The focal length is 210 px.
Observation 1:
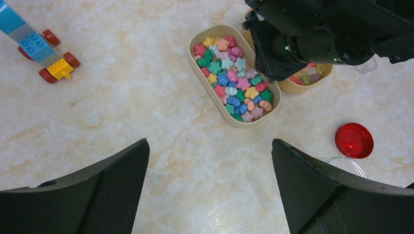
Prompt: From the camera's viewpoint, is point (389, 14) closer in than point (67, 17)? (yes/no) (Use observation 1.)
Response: yes

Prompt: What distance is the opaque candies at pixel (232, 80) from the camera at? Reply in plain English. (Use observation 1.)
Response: Approximately 0.369 meters.

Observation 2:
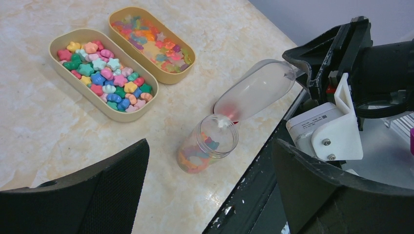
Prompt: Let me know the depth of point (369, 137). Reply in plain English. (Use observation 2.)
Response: 0.641 meters or so.

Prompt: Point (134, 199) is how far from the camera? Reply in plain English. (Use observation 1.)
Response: Roughly 0.121 meters from the viewpoint.

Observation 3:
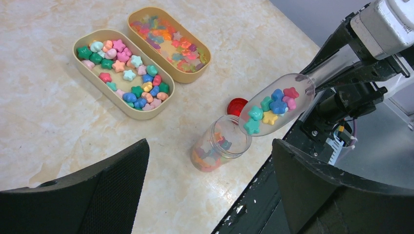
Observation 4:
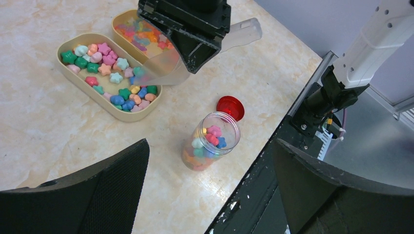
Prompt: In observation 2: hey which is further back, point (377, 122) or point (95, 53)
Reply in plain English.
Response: Point (377, 122) is farther.

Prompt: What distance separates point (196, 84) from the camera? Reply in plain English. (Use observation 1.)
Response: 0.396 meters.

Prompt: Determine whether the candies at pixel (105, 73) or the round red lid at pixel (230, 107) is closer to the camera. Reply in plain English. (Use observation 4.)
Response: I'd say the candies.

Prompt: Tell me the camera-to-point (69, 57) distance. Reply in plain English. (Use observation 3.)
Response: Roughly 0.395 meters from the viewpoint.

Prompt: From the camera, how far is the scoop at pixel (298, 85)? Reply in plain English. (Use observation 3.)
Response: That's 0.291 meters.

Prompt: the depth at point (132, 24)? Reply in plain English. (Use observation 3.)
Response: Estimated at 0.446 meters.

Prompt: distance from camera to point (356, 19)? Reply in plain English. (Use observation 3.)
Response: The camera is 0.167 meters from point (356, 19).

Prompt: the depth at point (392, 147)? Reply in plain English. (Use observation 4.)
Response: I'd estimate 0.620 meters.

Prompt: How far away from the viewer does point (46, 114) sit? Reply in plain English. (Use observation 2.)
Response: It's about 0.332 meters away.

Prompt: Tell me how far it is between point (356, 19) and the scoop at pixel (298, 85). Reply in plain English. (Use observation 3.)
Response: 0.129 meters or so.

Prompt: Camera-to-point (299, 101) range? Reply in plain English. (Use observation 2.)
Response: Around 0.592 meters.

